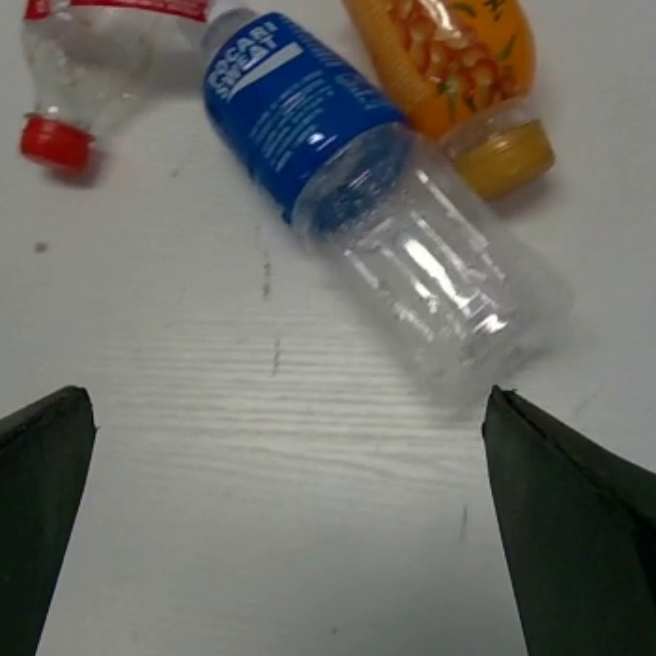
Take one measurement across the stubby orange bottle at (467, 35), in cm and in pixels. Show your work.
True size ≈ 6.0 cm
Edges: (377, 78), (523, 9)
Size in the image = sqrt((523 - 377)^2 + (78 - 9)^2) = 161 px
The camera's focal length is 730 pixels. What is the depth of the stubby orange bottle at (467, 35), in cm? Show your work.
Depth = focal length * true size / size in the image = 730 * 6.0 / 161 = 27.2 cm
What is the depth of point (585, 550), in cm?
9.4
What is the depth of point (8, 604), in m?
0.11
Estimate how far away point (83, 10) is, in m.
0.30
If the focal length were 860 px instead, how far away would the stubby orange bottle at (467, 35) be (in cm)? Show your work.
Depth = focal length * true size / size in the image = 860 * 6.0 / 161 = 32.0 cm
